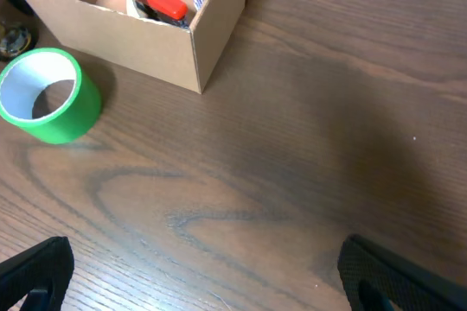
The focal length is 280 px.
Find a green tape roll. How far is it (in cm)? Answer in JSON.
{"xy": [46, 66], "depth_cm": 30.3}
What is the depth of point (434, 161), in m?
0.276
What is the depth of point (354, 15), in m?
0.337
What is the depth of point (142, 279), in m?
0.258
